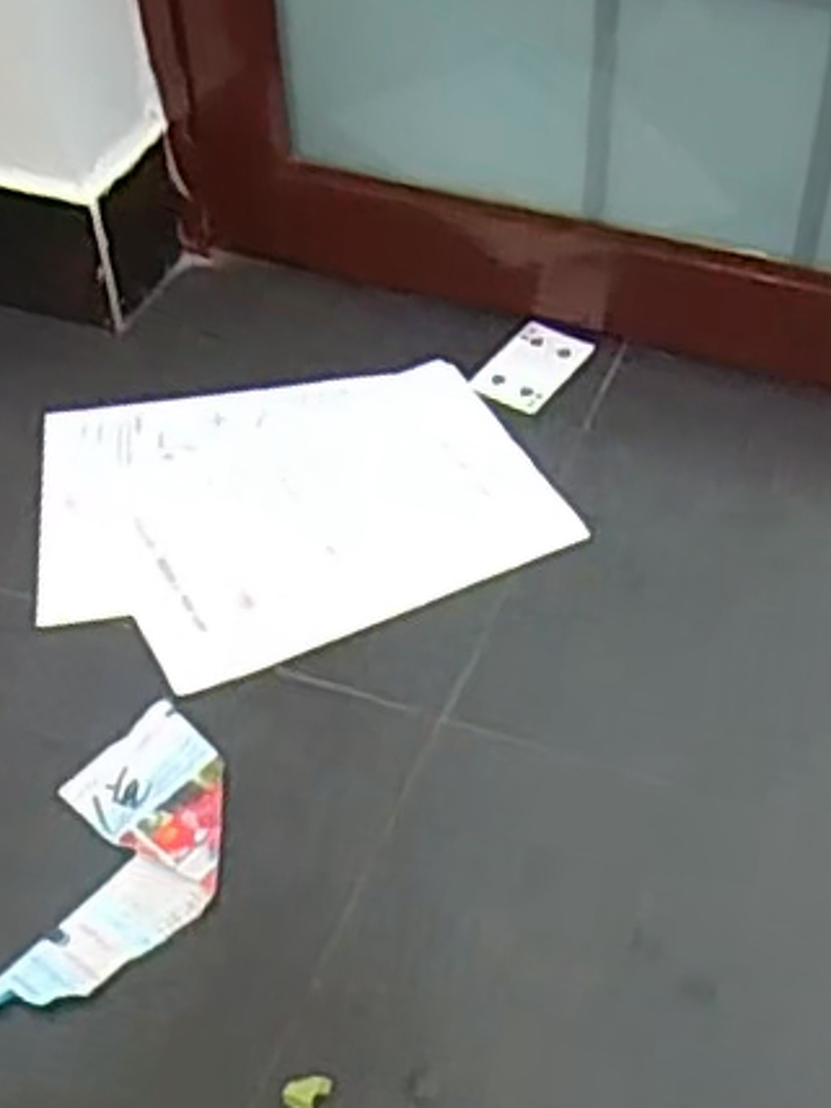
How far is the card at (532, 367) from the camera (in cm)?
109.1
